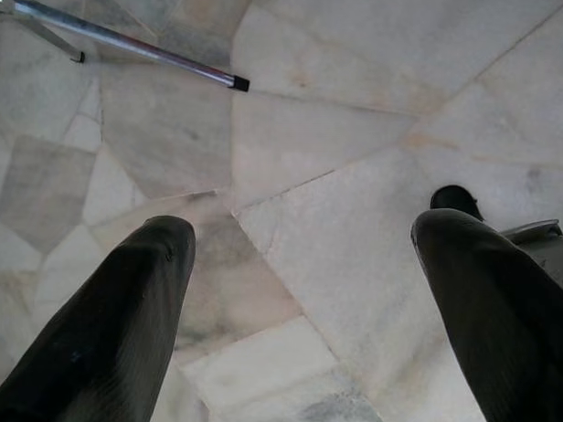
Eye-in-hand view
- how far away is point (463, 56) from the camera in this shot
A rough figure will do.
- Roughly 58 cm.
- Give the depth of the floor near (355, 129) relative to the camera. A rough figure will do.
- Roughly 63 cm.
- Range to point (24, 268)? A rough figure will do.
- Roughly 91 cm.
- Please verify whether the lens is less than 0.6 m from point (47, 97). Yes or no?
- No.
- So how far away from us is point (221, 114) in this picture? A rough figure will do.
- Roughly 70 cm.
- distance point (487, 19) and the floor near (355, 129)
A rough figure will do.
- Roughly 25 cm.
